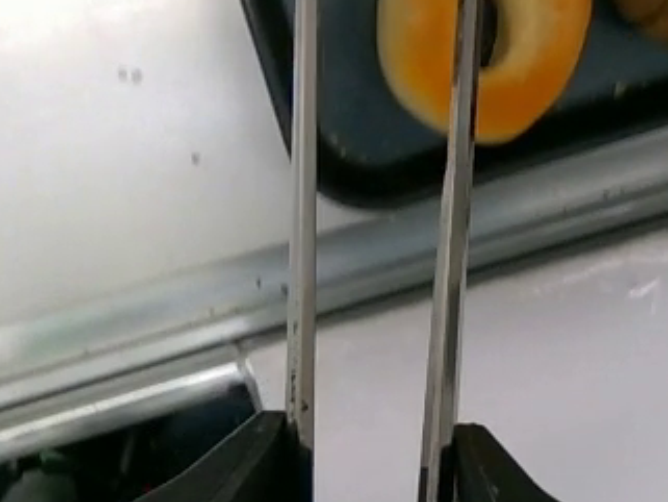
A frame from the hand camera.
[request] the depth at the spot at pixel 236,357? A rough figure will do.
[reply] 38 cm
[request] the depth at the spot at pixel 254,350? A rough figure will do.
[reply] 38 cm
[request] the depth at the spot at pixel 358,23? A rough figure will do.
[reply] 34 cm
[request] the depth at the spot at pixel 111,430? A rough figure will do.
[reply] 38 cm
